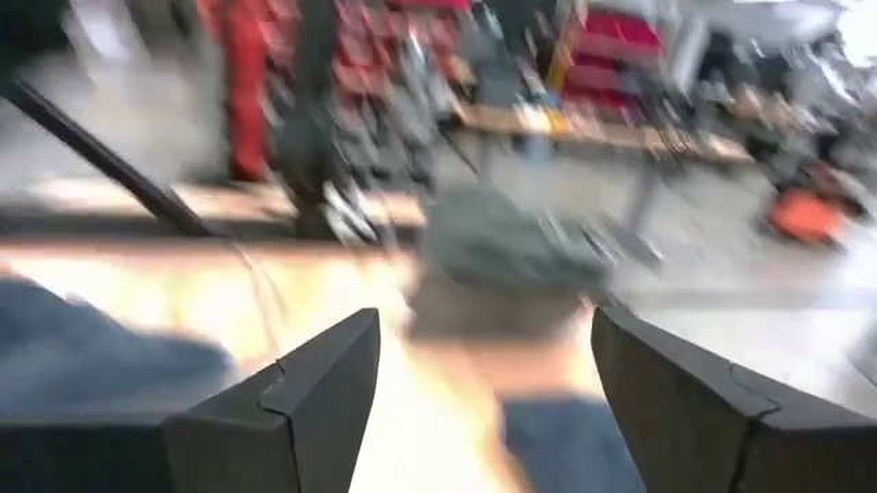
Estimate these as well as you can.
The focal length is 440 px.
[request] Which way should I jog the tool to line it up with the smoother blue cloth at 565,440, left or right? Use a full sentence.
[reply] The lateral correction needed for the smoother blue cloth at 565,440 is to the right.
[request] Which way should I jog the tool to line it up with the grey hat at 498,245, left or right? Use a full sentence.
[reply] The lateral correction needed for the grey hat at 498,245 is to the right.
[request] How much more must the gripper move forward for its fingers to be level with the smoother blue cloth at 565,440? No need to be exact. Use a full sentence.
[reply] The approach depth from the fingertips to the smoother blue cloth at 565,440 is about 14 centimeters.
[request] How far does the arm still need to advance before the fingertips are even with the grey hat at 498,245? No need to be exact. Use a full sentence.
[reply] The along-axis distance from the fingertips to the grey hat at 498,245 works out to 29 centimeters.
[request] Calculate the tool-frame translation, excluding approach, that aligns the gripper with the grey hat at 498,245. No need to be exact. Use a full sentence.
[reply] The in-plane displacement from the gripper axis to the grey hat at 498,245 amounts to 4 centimeters to the right and 9 centimeters down.
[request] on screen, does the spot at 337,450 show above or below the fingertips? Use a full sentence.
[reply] The spot at 337,450 appears below the fingertips in the frame.
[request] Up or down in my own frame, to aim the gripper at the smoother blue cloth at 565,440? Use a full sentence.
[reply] In the gripper's own frame, the vertical direction toward the smoother blue cloth at 565,440 is down.
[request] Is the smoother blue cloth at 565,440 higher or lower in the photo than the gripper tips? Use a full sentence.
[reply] The smoother blue cloth at 565,440 is lower in the photo.
